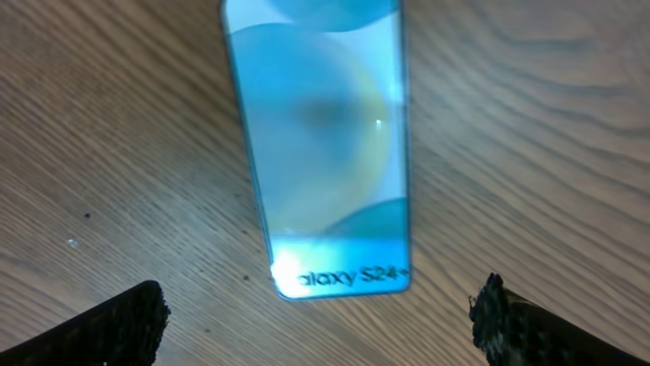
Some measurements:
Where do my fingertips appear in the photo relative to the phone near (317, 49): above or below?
Below
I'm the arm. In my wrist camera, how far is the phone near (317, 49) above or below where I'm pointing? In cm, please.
Up 6.2 cm
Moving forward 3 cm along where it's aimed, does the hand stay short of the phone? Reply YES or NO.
YES
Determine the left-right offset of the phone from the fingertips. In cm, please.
Left 0.3 cm
